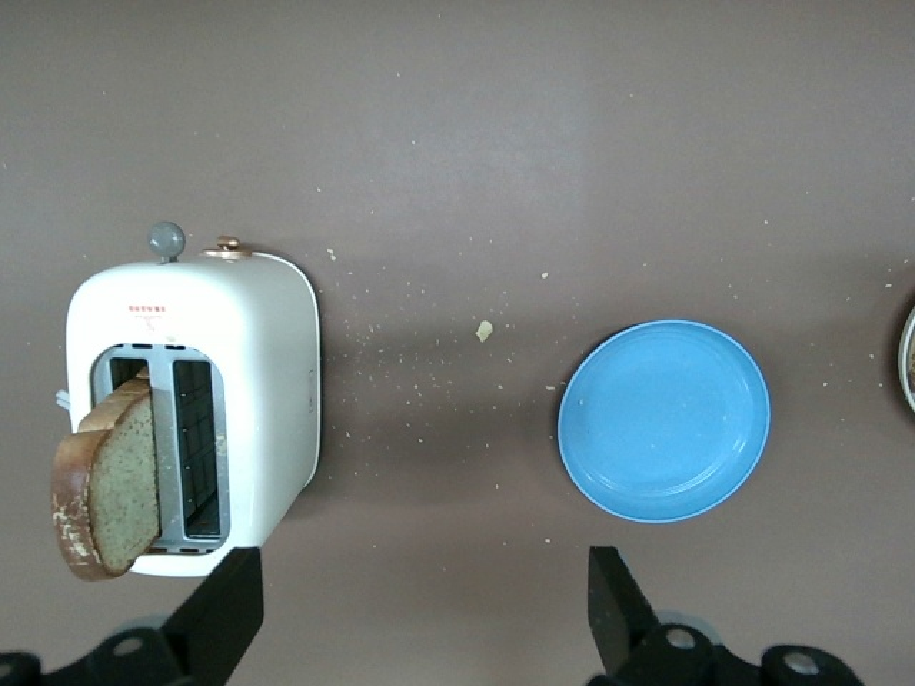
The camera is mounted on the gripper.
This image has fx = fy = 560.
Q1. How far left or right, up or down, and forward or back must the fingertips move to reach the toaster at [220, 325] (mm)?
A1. Left: 146 millimeters, then up: 60 millimeters, then forward: 198 millimeters

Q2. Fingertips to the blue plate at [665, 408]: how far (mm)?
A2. 419 millimeters

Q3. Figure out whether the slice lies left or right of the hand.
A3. Left

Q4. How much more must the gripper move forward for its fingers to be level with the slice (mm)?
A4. 150 millimeters

